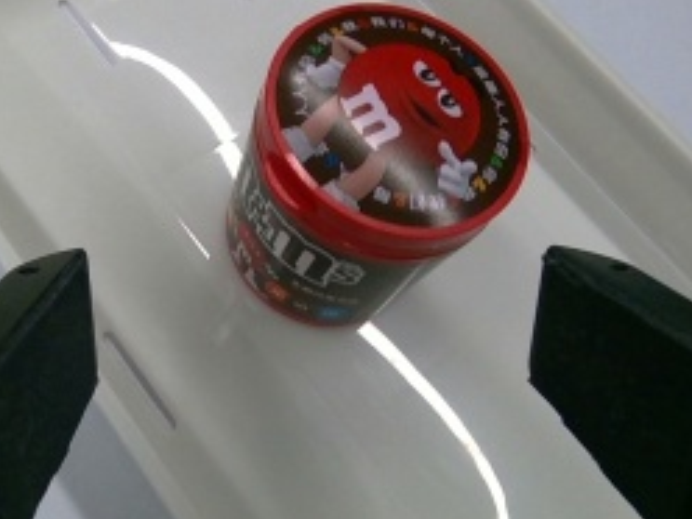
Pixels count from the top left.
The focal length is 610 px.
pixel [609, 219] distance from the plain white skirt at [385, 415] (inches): Plain white skirt not visible
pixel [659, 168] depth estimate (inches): 9.1
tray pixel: [18, 32]
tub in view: 1
